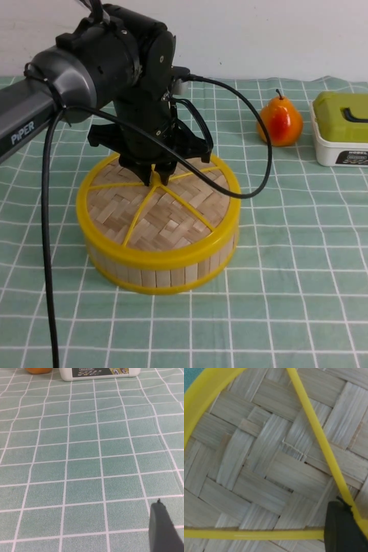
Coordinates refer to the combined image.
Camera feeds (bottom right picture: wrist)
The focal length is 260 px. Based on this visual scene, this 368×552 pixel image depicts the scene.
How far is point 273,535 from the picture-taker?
0.132 metres

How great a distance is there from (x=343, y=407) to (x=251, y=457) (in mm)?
52

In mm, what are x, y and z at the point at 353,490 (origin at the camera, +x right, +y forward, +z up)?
(38, 130, -15)

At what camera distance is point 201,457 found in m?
0.130

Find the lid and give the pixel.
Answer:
(263, 453)

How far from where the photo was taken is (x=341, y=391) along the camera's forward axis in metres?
0.131

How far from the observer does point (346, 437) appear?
130mm

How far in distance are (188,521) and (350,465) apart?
88mm

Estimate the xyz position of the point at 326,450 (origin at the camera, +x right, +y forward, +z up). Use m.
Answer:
(0.025, 0.129, 0.005)

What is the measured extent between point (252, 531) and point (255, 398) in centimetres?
6.9

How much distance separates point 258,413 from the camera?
0.133 metres

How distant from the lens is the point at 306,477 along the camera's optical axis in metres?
0.131

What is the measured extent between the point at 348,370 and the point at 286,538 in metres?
0.089

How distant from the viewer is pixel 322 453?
0.428ft

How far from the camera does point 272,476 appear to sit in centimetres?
13.1
